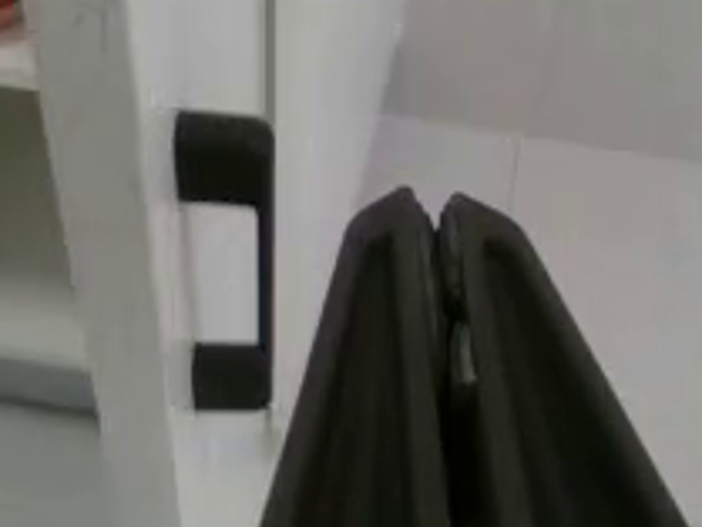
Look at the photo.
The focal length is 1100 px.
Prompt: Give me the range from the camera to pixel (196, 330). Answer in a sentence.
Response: It's 10.9 in away.

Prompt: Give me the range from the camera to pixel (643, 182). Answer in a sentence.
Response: It's 47.4 in away.

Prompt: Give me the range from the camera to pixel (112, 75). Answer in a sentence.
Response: It's 7.2 in away.

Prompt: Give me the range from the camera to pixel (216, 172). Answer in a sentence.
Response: It's 9.5 in away.

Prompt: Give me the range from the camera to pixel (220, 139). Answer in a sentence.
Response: It's 9.4 in away.

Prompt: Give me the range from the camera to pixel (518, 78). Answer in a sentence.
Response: It's 49.9 in away.

